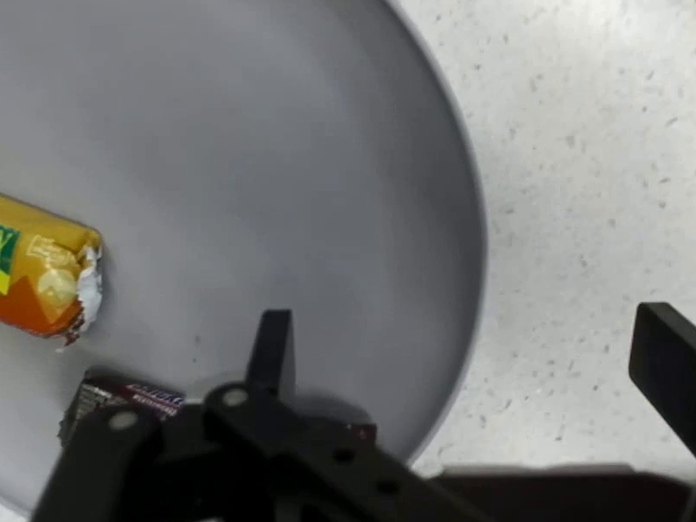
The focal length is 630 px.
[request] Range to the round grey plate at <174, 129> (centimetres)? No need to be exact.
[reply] 23 centimetres
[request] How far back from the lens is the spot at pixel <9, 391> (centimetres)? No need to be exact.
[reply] 27 centimetres
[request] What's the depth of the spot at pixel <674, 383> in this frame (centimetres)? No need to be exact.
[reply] 14 centimetres
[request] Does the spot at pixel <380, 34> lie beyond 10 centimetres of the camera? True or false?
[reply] true
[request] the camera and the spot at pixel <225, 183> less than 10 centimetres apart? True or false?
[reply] false
